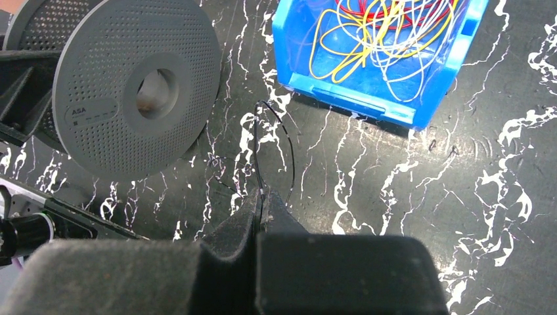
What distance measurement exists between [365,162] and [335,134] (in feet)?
0.157

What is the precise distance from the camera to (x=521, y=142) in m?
0.281

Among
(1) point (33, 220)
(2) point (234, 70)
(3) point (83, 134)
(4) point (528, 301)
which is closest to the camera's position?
(3) point (83, 134)

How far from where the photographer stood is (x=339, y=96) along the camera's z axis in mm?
284

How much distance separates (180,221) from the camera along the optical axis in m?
0.400

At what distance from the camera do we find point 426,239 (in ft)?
1.003

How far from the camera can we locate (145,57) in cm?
25.1

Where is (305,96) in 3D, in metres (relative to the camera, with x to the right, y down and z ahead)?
(0.033, -0.079, 0.349)

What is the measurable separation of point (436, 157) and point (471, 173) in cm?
3.7

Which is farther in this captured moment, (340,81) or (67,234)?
(67,234)

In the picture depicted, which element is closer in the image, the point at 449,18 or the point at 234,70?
the point at 449,18

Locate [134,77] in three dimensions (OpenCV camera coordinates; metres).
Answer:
(-0.128, -0.074, 0.250)

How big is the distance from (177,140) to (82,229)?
0.862 ft

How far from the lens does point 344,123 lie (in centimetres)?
33.4

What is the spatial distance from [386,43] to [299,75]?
0.105 m

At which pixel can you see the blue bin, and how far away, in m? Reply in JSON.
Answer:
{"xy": [368, 98], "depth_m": 0.274}

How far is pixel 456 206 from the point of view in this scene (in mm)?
297

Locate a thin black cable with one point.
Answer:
[255,147]

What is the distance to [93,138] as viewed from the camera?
241 millimetres
